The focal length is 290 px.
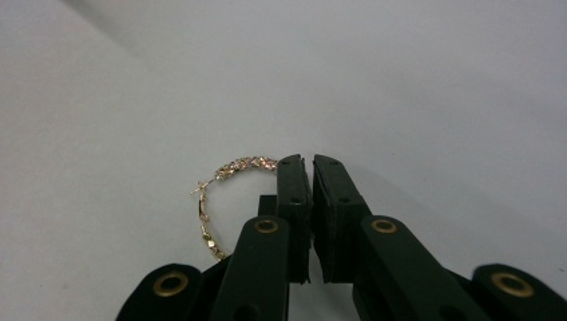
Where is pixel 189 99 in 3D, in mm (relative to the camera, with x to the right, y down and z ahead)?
(-45, -29, 138)

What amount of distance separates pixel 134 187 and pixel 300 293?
0.079 m

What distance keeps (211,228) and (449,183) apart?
0.093 meters

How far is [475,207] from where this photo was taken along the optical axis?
0.352 ft

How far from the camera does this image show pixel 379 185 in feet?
0.373

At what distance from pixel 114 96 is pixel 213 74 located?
50 mm

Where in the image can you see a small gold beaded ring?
[209, 213]

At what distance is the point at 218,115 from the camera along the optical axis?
5.24 inches

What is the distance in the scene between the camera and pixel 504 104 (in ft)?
0.414

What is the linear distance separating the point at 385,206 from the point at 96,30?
18.1 cm

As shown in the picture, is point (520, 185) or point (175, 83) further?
point (175, 83)

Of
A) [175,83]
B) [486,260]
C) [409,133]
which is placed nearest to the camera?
[486,260]

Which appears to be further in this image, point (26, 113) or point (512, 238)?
point (26, 113)

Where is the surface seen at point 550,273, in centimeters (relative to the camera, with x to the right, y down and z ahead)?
(8.9, 3.8, 9.6)

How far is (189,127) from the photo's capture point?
131mm

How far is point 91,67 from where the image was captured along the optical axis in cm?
15.2

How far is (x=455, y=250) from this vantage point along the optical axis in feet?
0.332

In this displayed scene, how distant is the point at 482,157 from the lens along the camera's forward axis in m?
0.116
